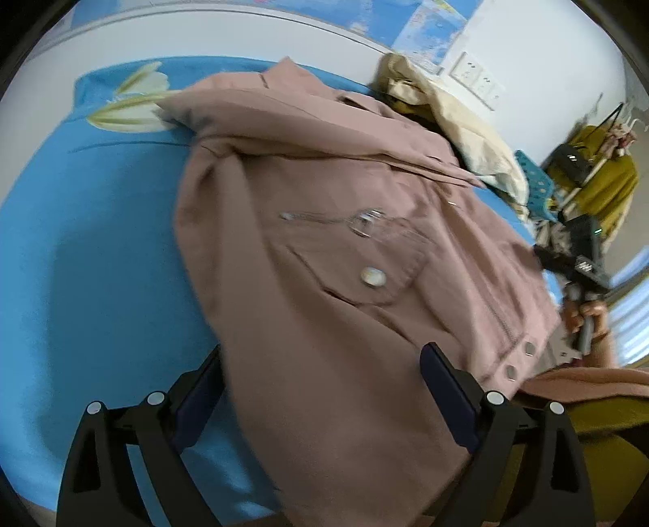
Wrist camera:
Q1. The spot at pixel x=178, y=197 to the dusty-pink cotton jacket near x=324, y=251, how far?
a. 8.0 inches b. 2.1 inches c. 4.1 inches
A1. c.

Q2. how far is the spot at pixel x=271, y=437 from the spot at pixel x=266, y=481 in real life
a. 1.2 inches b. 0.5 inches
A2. a.

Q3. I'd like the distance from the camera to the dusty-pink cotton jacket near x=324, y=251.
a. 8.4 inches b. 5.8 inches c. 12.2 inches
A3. b.

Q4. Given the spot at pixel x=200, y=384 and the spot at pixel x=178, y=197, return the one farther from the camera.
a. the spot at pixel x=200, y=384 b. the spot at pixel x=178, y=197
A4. b.

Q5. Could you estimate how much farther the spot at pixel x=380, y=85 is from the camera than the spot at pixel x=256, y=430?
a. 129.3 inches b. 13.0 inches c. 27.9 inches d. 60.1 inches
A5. b.

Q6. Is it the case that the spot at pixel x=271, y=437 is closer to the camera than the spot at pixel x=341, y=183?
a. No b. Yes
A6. b.

